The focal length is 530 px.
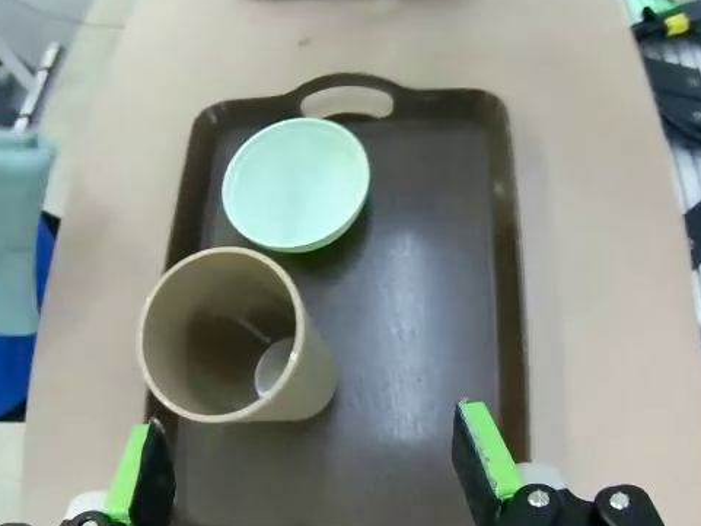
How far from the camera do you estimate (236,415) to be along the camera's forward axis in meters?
0.234

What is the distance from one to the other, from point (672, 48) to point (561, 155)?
0.410 metres

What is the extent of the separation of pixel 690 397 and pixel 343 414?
28.0 cm

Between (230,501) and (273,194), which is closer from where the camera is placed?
(230,501)

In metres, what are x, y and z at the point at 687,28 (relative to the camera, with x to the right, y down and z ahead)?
(0.495, -0.345, 0.613)

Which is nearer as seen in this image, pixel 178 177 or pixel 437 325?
pixel 437 325

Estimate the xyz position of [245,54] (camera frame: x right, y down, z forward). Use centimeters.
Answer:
(-11.3, -22.3, 53.0)

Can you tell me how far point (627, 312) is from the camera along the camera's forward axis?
0.388 m

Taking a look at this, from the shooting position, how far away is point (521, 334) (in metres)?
0.370

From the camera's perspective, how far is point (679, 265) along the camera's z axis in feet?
1.291

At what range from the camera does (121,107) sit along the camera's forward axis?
53.2cm

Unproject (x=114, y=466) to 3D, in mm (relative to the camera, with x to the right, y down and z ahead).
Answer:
(-201, 174, 397)

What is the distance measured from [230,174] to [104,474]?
0.911ft

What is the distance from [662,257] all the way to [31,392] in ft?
1.920

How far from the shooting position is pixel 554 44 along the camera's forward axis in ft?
1.599

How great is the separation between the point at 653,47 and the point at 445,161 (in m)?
0.463

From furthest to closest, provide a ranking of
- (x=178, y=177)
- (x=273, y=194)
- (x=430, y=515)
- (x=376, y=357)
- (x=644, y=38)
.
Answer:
1. (x=644, y=38)
2. (x=178, y=177)
3. (x=273, y=194)
4. (x=376, y=357)
5. (x=430, y=515)

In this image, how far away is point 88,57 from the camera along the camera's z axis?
1.877m

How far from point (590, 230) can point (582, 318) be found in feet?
0.254

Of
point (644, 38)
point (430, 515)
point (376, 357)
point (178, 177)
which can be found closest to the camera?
point (430, 515)

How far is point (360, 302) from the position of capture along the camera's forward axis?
0.415 m

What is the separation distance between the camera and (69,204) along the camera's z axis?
49.6cm
